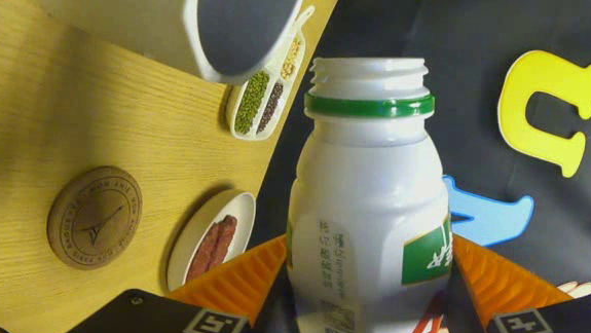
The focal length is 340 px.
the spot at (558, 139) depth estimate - 64.4 cm
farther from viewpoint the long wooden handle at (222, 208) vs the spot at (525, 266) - not in view
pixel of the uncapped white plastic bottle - (366, 214)
